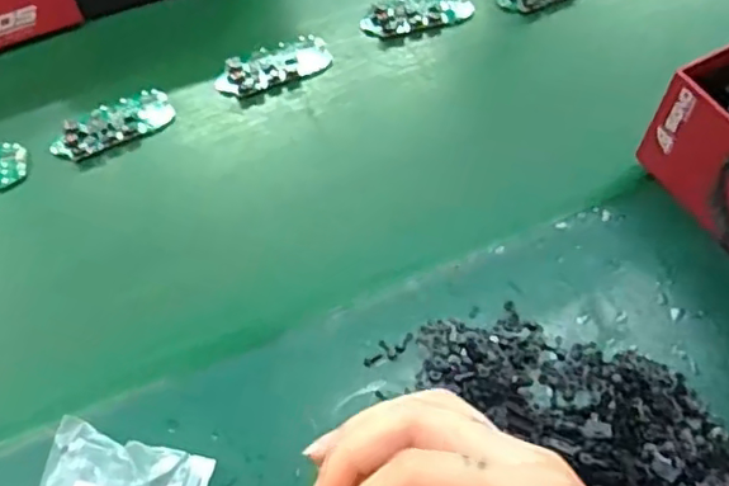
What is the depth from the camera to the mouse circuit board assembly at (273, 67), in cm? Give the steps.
Edges: (214, 86), (329, 51)
True size across the view ≈ 10.4 cm
Size in pixels = sqrt((329 - 214)^2 + (86 - 51)^2) = 120 px
Focal length ≈ 710 px
Depth = focal length * true size / size in pixels = 710 * 10.4 / 120 = 61.5 cm
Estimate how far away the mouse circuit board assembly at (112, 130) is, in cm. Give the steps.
Edges: (49, 150), (171, 103)
True size across the view ≈ 10.8 cm
Size in pixels = sqrt((171 - 49)^2 + (150 - 103)^2) = 131 px
Depth = focal length * true size / size in pixels = 710 * 10.8 / 131 = 58.5 cm
